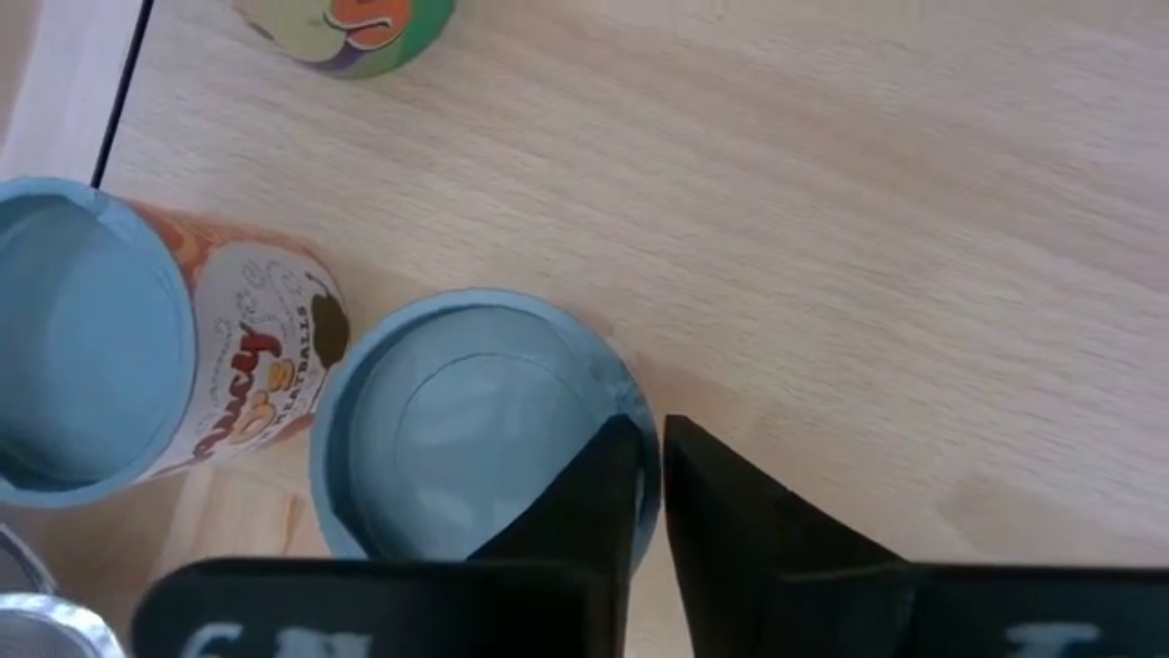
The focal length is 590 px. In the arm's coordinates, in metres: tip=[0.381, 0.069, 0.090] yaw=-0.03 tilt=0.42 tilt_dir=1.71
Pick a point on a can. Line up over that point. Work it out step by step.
Can: at (176, 322)
Going straight down, the gripper lands at: (643, 420)
Gap right in the picture ≈ -0.088 m
Gap up in the picture ≈ 0.021 m
Picture right, in the arm's axes = (cos(yaw), sin(yaw)) = (cos(-0.03), sin(-0.03)) = (1.000, -0.030)
Picture up, in the arm's axes = (-sin(yaw), cos(yaw)) = (0.030, 1.000)
Move = gap right × picture right + gap up × picture up = -0.088 × (1.000, -0.030) + 0.021 × (0.030, 1.000) = (-0.087, 0.024) m
Target = tip + move = (0.381, 0.069) + (-0.087, 0.024) = (0.294, 0.093) m
Distance to move = √((-0.087)² + 0.024²) = 0.090 m
Lined up already (within 0.02 m)? 0.090 ≥ 0.02, so no
